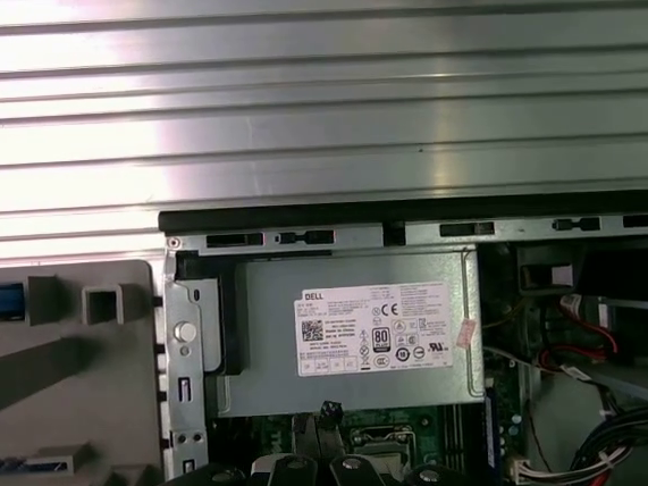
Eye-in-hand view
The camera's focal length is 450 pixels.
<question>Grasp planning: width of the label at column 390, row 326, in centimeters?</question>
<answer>4.2</answer>
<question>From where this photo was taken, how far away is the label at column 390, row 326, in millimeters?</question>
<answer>222</answer>
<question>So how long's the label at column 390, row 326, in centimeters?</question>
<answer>7.6</answer>
